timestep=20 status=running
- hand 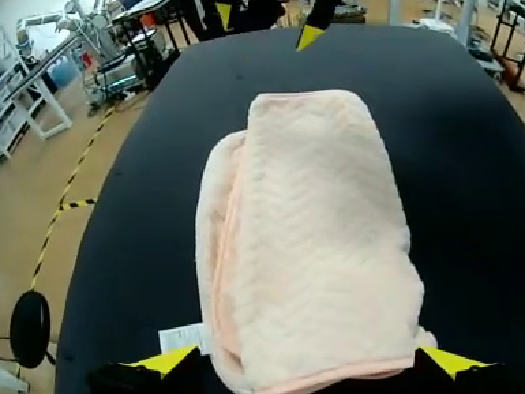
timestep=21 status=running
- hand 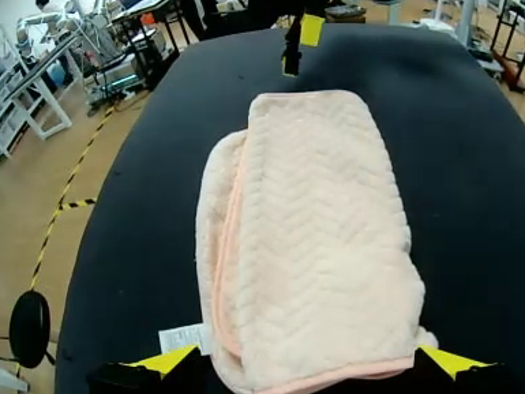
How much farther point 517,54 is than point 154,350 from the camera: 169.0 cm.
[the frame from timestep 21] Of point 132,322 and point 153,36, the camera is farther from point 153,36.
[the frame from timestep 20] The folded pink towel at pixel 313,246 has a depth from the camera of 23.6 cm.
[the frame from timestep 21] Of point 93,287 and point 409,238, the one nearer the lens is point 409,238.
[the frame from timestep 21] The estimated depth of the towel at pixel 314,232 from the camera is 24.8 cm.
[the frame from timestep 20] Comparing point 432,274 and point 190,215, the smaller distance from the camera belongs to point 432,274.
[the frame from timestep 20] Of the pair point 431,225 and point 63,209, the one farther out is point 63,209.
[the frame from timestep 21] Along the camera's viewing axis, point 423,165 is 30.4 cm out.
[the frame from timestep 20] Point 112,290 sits 28.8 cm from the camera.
